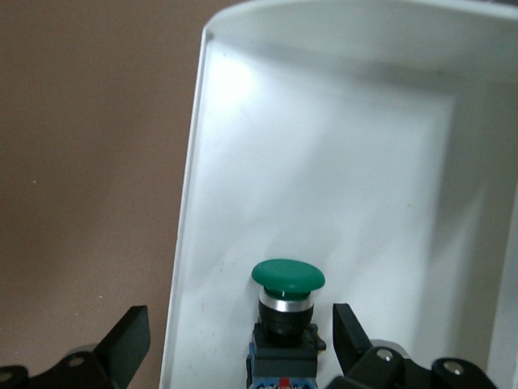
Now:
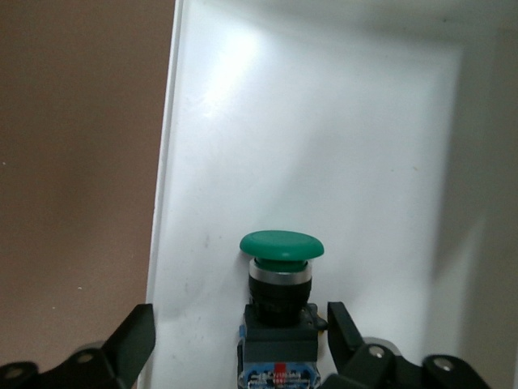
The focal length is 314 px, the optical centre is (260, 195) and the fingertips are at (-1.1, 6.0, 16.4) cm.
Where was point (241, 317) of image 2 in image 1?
[250, 335]
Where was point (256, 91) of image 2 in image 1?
[267, 133]
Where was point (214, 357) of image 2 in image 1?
[226, 369]
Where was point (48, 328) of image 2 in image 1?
[71, 332]
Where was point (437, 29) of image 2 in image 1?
[432, 81]
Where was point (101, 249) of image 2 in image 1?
[120, 261]
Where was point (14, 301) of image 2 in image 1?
[41, 306]
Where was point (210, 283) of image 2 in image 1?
[223, 303]
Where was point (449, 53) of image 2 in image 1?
[443, 98]
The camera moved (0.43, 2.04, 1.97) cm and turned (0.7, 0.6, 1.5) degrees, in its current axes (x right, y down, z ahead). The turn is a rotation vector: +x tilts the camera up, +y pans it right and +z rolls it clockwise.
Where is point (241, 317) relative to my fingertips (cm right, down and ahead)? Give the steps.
In image 1: (250, 335)
Lens distortion: small
With the camera's turn undone = (250, 335) rotated by (-0.7, -0.6, -1.5) degrees = (250, 340)
Disparity in y = 340 − 317 = 23 px
Pixels from centre = 340 − 195 = 145 px
Depth = (focal length × move down − pixels from centre × move ahead) / disparity = (314 × 2.04 − 145 × 1.97) / 23 = (640.56 − 285.65) / 23 = 354.91 / 23 = 15.4 cm
Right of the camera = (x − centre x) × depth / focal length = (241 − 260) × 15.4 / 314 = -0.9 cm
Down from the camera = (y − centre y) × depth / focal length = (317 − 195) × 15.4 / 314 = 6.0 cm
From the fingertips = (right, down, depth) − fingertips = (-0.9, 6.0, 15.4) − (-1.1, 6.0, 16.4) = (0.2, 0.0, -1.0) cm
Between the fingers? yes
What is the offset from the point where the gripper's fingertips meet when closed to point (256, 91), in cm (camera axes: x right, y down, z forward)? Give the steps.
In image 1: (267, 133)
Lens distortion: small
With the camera's turn undone = (267, 133) rotated by (-0.7, -0.6, -1.5) degrees = (262, 137)
Disparity in y = 137 − 91 = 46 px
Pixels from centre = 137 − 195 = -58 px
Depth = (focal length × move down − pixels from centre × move ahead) / disparity = (314 × 2.04 − (-58) × 1.97) / 46 = (640.56 − (-114.26)) / 46 = 754.82 / 46 = 16.4 cm
Right of the camera = (x − centre x) × depth / focal length = (256 − 260) × 16.4 / 314 = -0.2 cm
Down from the camera = (y − centre y) × depth / focal length = (91 − 195) × 16.4 / 314 = -5.4 cm
From the fingertips = (right, down, depth) − fingertips = (-0.2, -5.4, 16.4) − (-1.1, 6.0, 16.4) = (0.9, -11.4, 0.0) cm
Between the fingers? no
